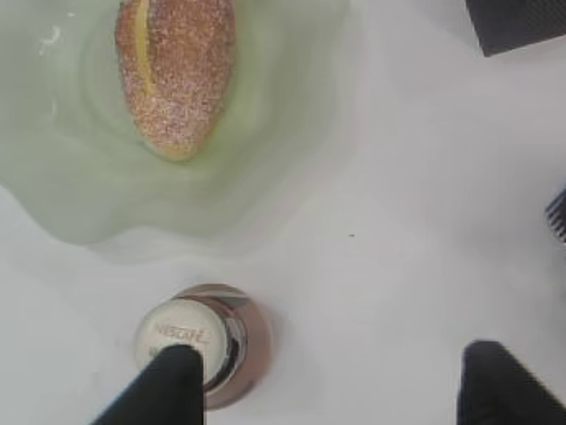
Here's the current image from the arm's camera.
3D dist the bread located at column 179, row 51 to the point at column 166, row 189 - 8.1 cm.
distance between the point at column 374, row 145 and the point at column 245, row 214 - 9.0 cm.
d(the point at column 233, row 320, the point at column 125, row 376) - 15.2 cm.
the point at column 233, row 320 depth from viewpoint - 32.2 cm.
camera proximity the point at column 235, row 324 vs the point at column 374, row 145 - The point at column 235, row 324.
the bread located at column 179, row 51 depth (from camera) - 41.0 cm.
